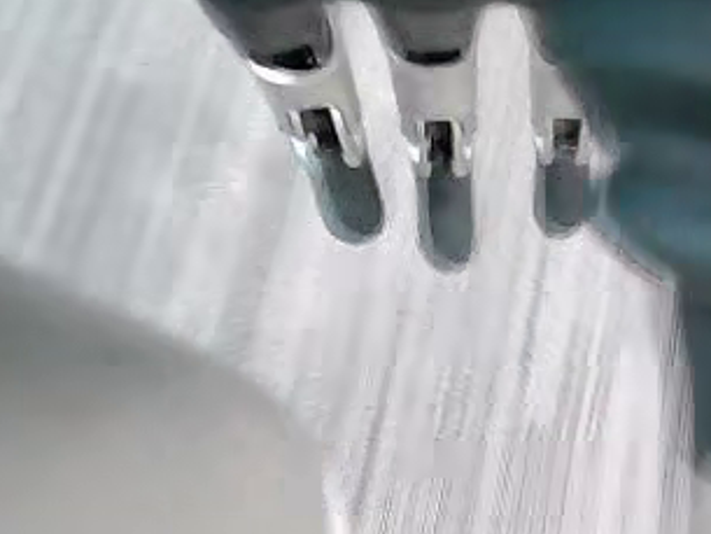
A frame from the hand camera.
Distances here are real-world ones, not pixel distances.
### What's the distance between point (x=106, y=138) and point (x=115, y=269)?
0.095 metres

### Say whether point (x=458, y=183) sits closer to the lens than point (x=106, y=138) does. Yes or no?
yes

### Check whether the distance from the camera to point (x=115, y=269) is below 0.22 metres. Yes or no?
no

